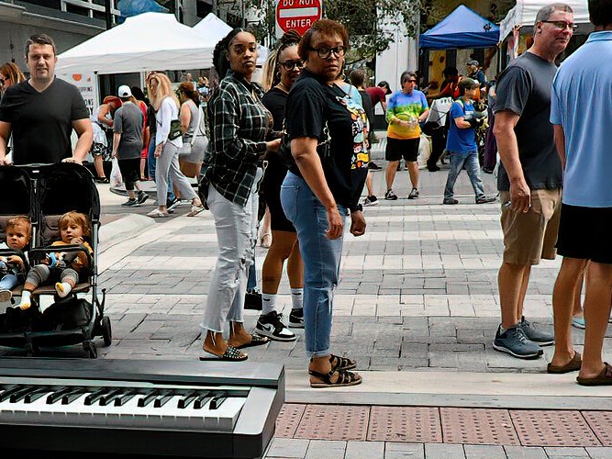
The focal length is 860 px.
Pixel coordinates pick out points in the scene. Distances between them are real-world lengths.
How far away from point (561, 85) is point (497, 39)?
15897 millimetres

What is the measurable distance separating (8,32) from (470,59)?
66.7 feet

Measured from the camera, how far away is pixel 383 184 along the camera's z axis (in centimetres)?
1473

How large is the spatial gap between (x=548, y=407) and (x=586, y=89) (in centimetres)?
152

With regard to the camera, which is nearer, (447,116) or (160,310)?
(160,310)

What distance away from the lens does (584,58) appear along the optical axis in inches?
174

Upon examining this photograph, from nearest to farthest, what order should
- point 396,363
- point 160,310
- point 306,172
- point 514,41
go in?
point 306,172 < point 396,363 < point 160,310 < point 514,41

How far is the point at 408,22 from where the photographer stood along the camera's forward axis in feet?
76.5

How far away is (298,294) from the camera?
5996 millimetres

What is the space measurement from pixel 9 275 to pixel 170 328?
146 centimetres

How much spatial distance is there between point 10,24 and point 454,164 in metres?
30.7

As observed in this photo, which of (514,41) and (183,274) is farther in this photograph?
(514,41)

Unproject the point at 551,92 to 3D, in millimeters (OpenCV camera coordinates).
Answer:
(1303, -744, 4967)

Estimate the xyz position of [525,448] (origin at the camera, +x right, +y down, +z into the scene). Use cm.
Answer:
(88, 90, 376)

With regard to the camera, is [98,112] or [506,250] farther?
[98,112]

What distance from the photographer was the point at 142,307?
6.46 metres

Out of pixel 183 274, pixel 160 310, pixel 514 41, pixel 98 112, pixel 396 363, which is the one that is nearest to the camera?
pixel 396 363

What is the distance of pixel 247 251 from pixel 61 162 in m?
1.27

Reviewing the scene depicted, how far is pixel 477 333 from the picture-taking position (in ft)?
18.6

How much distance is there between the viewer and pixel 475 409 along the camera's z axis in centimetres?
421

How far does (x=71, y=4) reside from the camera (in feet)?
133

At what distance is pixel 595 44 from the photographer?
4.42 m

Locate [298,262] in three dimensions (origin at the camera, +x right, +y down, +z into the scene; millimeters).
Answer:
(-61, 222, 5905)
